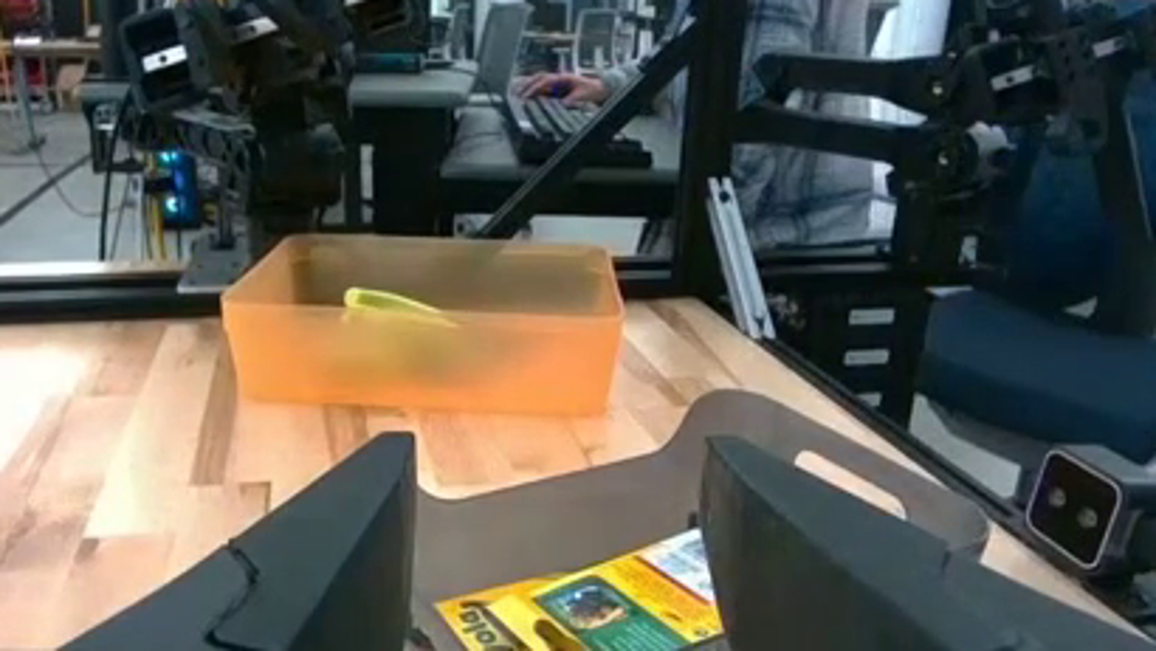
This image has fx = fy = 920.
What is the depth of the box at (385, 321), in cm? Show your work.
Real span ~ 24.4 cm
Edge pixels: (223, 313), (620, 333)
Span in the image = sqrt((620 - 223)**2 + (333 - 313)**2) = 398 px
Distance = focal length * real span / span in the image = 920 * 24.4 / 398 = 56.4 cm
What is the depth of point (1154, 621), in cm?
36.7
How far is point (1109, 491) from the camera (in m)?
0.39
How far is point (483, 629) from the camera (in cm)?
31.9
